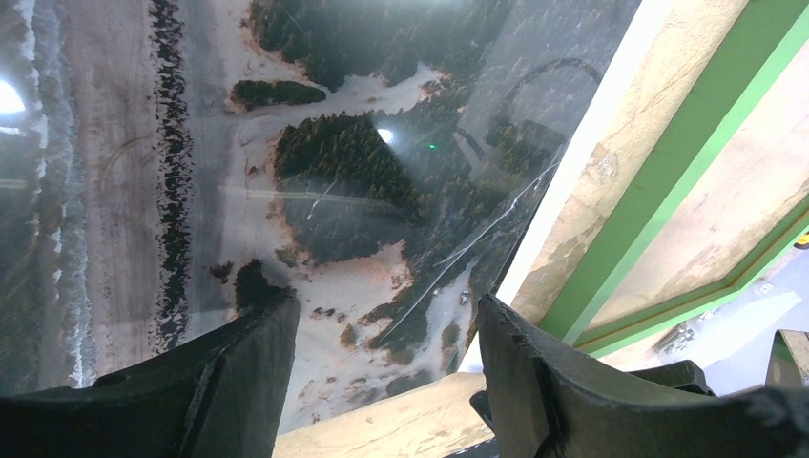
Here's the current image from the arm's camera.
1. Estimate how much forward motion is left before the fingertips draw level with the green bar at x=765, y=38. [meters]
The green bar at x=765, y=38 is 0.081 m ahead.
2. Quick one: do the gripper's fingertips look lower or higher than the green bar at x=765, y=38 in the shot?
The gripper's fingertips are lower in the shot.
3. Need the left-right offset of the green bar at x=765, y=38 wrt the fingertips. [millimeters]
147 mm to the right, roughly.
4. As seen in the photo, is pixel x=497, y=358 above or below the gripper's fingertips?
Pixel x=497, y=358 appears below the gripper's fingertips in the photo.
